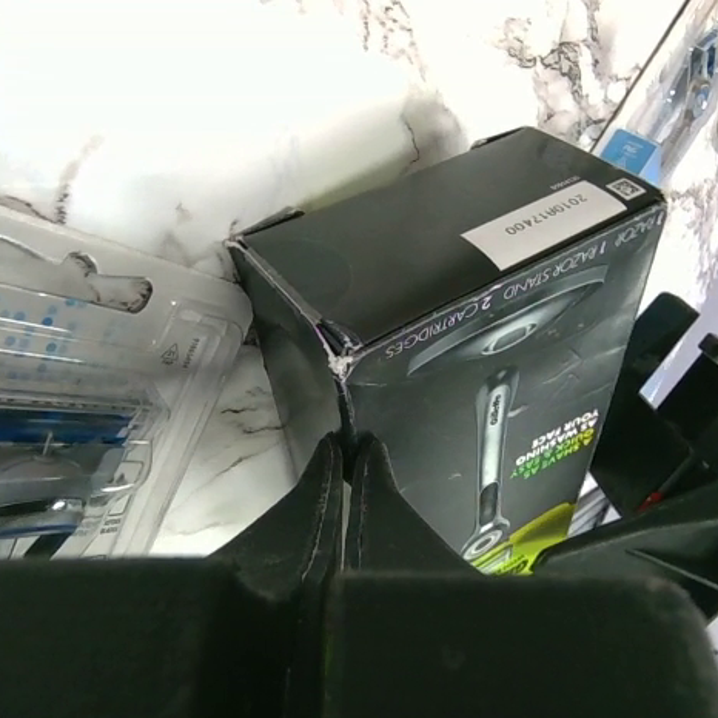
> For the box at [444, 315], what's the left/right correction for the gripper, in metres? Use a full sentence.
The left-right offset of the box at [444, 315] with respect to the end effector is 0.020 metres to the right.
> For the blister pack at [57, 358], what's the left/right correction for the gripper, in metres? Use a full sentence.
The left-right offset of the blister pack at [57, 358] with respect to the end effector is 0.060 metres to the left.
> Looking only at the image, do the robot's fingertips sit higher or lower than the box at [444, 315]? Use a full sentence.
The robot's fingertips are lower in the image.
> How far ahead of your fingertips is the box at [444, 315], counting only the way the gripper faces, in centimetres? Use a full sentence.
For the fingertips to be even with the box at [444, 315], the arm must advance 1.0 centimetres.
